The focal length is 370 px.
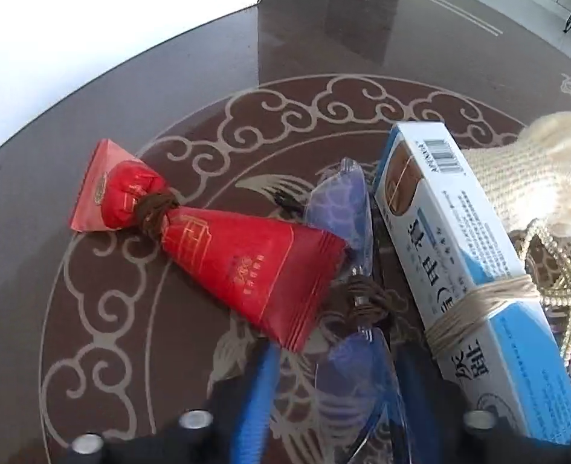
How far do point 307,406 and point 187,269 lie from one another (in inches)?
2.51

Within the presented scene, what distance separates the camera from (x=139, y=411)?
115 millimetres

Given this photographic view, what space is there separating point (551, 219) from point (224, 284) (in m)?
0.132

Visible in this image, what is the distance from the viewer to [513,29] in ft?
0.930

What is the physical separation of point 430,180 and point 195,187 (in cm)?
10.2

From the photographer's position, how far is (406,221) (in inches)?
5.10

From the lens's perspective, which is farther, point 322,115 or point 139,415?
point 322,115

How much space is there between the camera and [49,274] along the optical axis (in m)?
0.143

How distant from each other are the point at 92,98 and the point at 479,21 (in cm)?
33.6

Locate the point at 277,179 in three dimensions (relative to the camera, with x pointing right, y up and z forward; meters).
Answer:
(-0.004, 0.024, 0.168)

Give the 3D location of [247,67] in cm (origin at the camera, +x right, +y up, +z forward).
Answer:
(-2.6, 10.3, 21.7)

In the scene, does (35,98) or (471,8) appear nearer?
(35,98)

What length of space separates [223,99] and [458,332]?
6.63 inches

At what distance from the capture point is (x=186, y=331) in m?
0.131

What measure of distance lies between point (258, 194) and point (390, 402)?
0.332 ft

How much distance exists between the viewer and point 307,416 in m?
0.115

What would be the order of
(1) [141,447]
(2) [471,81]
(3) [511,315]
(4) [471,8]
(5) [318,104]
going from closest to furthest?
(1) [141,447]
(3) [511,315]
(5) [318,104]
(2) [471,81]
(4) [471,8]

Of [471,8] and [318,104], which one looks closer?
[318,104]

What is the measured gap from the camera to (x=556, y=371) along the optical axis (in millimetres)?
81

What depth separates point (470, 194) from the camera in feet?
0.370

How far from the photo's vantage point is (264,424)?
85mm

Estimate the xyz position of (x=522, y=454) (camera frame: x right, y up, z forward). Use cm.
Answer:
(4.5, -4.4, 5.2)

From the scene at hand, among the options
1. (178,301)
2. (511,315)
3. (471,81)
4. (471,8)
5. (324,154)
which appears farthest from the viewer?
(471,8)
